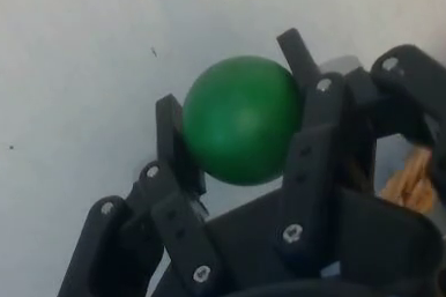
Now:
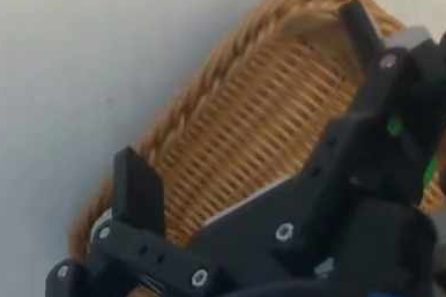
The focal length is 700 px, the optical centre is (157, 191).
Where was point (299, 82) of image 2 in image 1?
out of view
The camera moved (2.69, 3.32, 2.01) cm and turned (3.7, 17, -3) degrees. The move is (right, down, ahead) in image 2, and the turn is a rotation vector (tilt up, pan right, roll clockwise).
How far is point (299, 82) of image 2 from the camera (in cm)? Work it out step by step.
Match in image 1: out of view, so can't triangulate
Estimated depth ~ 37.1 cm
